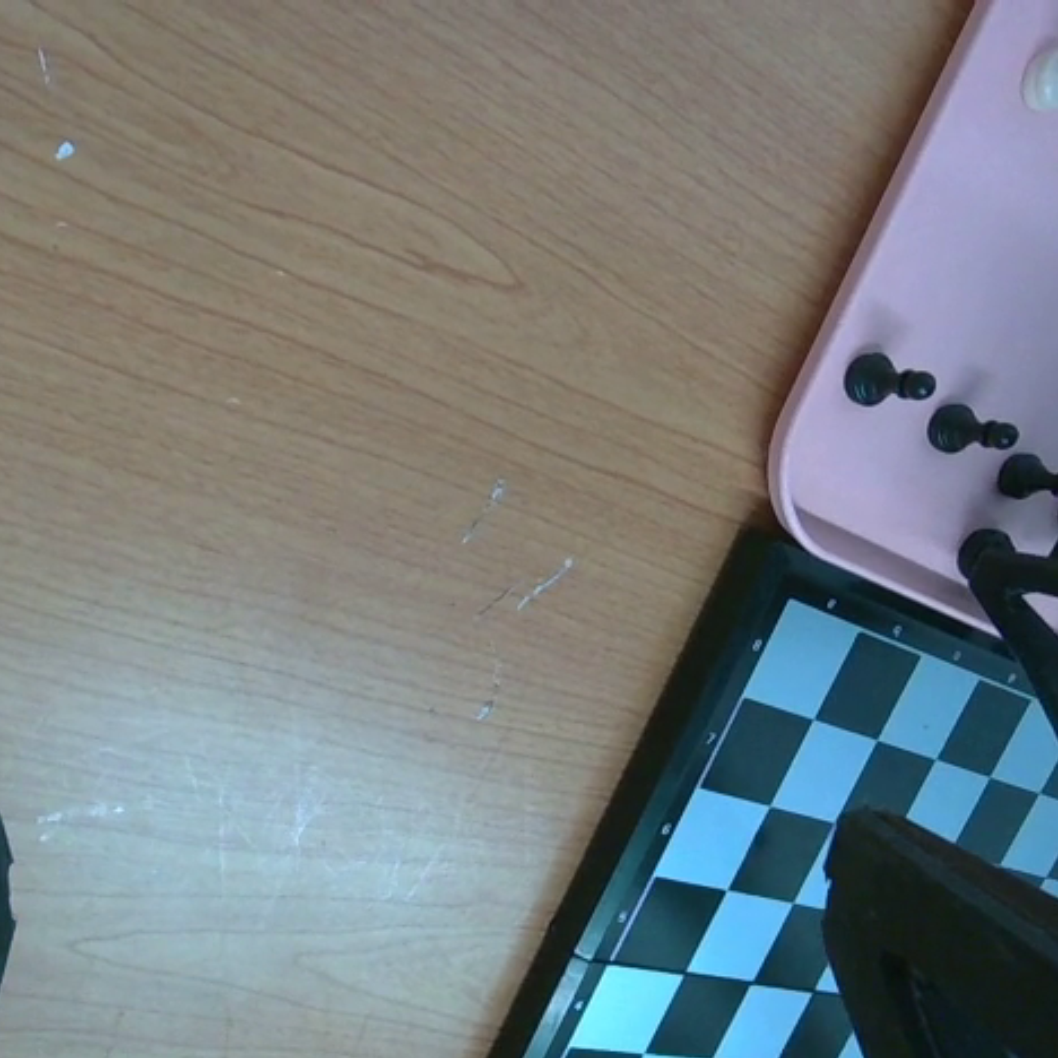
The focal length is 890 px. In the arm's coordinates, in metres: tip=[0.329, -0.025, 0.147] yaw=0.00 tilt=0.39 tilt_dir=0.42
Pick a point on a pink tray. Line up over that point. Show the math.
Pink tray: at (995, 276)
Going straight down, the gripper lands at: (224, 547)
Offset right in the image ~ 0.239 m
Offset up in the image ~ 0.065 m
Image right, in the arm's axes = (cos(yaw), sin(yaw)) = (cos(0.00), sin(0.00)) = (1.000, 0.000)
Image up, in the arm's axes = (-sin(yaw), cos(yaw)) = (0.000, 1.000)
Move = offset right * image right + offset up * image up = 0.239 * (1.000, 0.000) + 0.065 * (0.000, 1.000) = (0.239, 0.065) m
New position = tip + move = (0.329, -0.025) + (0.239, 0.065) = (0.568, 0.040) m
Distance to move = sqrt(0.239**2 + 0.065**2) = 0.248 m
Lined up before moving (within 0.02 m)? 0.248 >= 0.02, so no
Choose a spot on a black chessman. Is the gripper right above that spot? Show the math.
Black chessman: at (955, 428)
Going straight down, the gripper lands at: (224, 547)
Offset right in the image ~ 0.225 m
Offset up in the image ~ 0.020 m
Image right, in the arm's axes = (cos(yaw), sin(yaw)) = (cos(0.00), sin(0.00)) = (1.000, 0.000)
Image up, in the arm's axes = (-sin(yaw), cos(yaw)) = (0.000, 1.000)
Move = offset right * image right + offset up * image up = 0.225 * (1.000, 0.000) + 0.020 * (0.000, 1.000) = (0.225, 0.020) m
New position = tip + move = (0.329, -0.025) + (0.225, 0.020) = (0.554, -0.005) m
Distance to move = sqrt(0.225**2 + 0.020**2) = 0.226 m
Lined up (within 0.02 m)? 0.226 >= 0.02, so no
